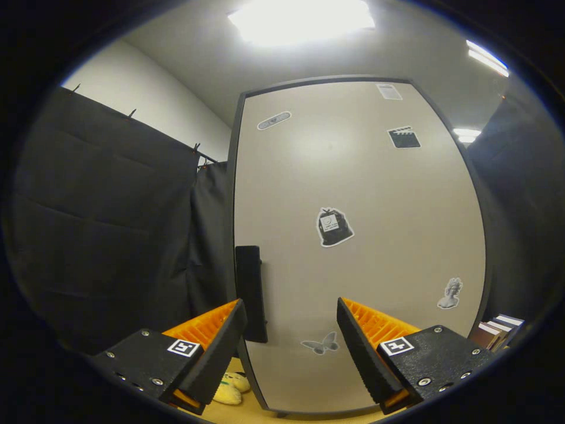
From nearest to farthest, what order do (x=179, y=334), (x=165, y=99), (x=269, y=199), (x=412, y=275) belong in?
(x=179, y=334), (x=412, y=275), (x=269, y=199), (x=165, y=99)

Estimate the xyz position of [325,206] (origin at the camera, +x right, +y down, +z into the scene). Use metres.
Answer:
(0.054, -0.007, 0.236)

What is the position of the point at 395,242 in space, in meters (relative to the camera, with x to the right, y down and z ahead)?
(0.138, 0.042, 0.197)

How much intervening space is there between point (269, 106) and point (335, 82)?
0.15 meters

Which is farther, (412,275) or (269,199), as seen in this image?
(269,199)

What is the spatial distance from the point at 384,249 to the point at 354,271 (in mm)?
48

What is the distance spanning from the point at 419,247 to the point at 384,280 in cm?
6.6

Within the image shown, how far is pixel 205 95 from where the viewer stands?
5.473ft

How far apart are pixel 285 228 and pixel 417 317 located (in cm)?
23.3

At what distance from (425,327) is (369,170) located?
0.27m

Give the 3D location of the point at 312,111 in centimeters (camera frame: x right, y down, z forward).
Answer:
(4.9, -19.7, 27.9)

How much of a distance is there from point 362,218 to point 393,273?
8.8 cm

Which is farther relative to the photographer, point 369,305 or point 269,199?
point 269,199

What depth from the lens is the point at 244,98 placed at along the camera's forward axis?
0.34 m

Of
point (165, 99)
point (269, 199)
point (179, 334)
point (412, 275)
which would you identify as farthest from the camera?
point (165, 99)

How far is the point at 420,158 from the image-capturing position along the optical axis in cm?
20.5

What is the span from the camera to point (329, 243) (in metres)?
0.22

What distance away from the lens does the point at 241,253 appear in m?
0.21

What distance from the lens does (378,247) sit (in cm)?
20.3

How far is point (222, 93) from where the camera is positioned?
170.6 cm

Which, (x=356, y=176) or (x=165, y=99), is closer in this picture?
(x=356, y=176)

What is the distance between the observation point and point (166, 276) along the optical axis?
3.043ft

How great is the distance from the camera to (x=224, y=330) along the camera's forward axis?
0.09 metres
